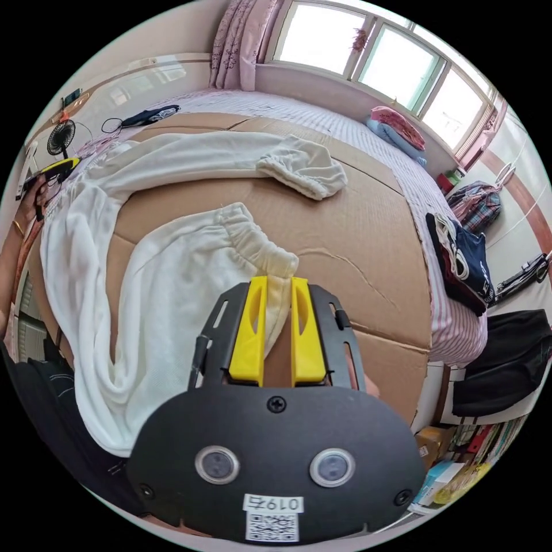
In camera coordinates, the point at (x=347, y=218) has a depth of 311 mm.
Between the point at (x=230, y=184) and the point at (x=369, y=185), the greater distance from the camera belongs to the point at (x=369, y=185).
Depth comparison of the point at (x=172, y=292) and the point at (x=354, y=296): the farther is the point at (x=354, y=296).
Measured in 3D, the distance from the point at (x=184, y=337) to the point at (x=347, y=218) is 359 mm.
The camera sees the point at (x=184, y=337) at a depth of 167 mm.
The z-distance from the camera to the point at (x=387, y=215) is 355 mm.
